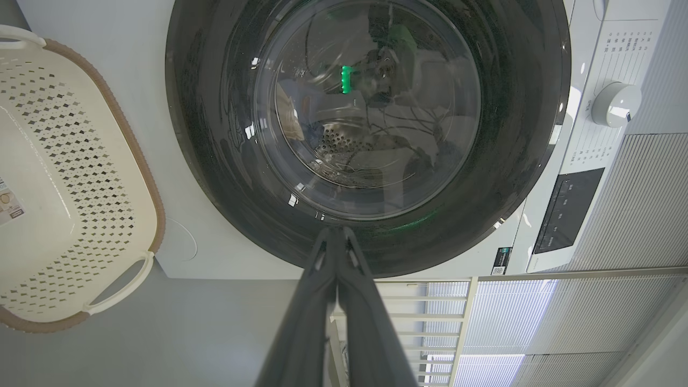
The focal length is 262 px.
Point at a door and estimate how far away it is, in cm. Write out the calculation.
Location: (215, 135)
Opposite edges: (177, 138), (548, 138)
Size in the image = 548 - 177 = 371 px
Actual size: about 44.0 cm
Depth = focal length * actual size / size in the image = 262 * 44.0 / 371 = 31.1 cm
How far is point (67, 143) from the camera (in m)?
0.346
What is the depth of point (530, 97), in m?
0.273
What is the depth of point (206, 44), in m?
0.282
